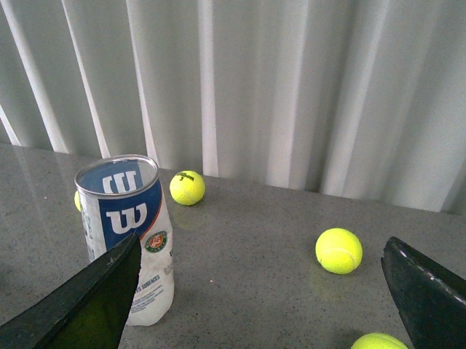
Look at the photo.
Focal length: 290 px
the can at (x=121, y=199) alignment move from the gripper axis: 10.3cm left, then 6.9cm down.
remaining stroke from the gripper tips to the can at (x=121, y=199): 12.7cm.
